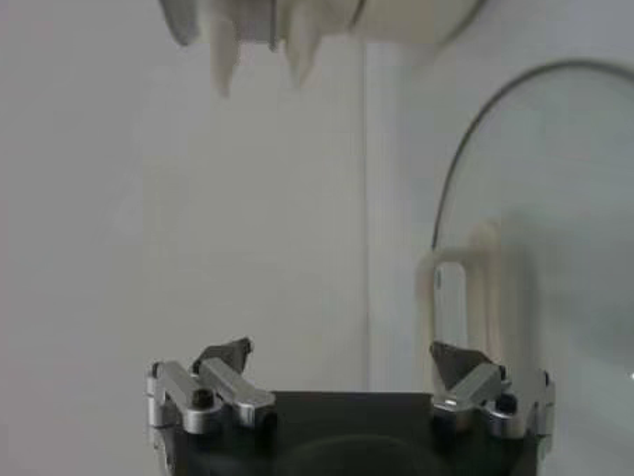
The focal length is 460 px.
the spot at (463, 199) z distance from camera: 35.1 cm
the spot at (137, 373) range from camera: 63.6 cm
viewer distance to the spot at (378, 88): 57.4 cm
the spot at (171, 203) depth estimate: 63.4 cm
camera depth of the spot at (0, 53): 60.0 cm
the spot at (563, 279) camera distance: 24.4 cm
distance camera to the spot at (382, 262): 58.4 cm
